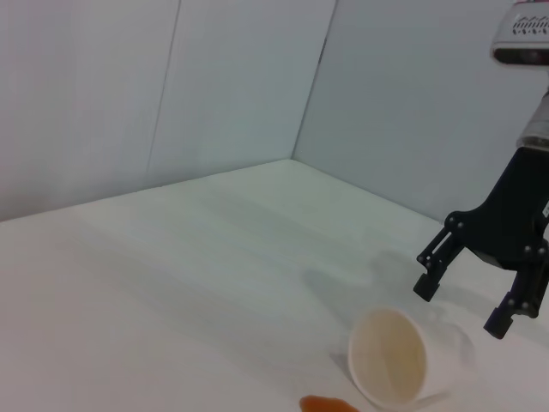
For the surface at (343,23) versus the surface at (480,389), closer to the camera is the surface at (480,389).
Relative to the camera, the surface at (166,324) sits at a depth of 399 millimetres.
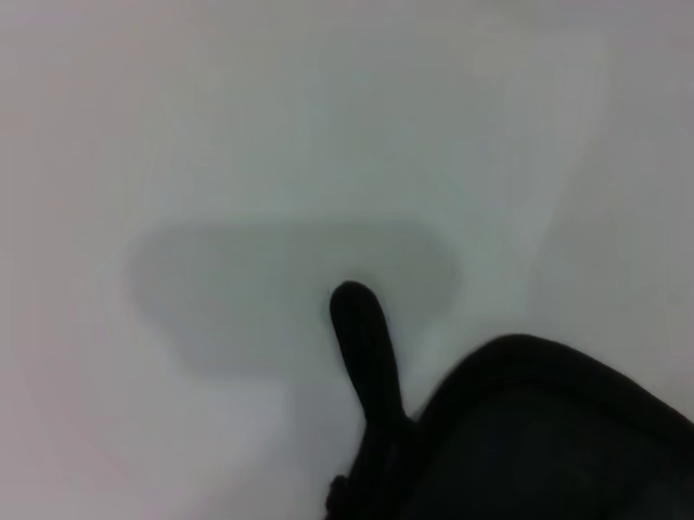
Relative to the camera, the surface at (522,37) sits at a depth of 236 millimetres.
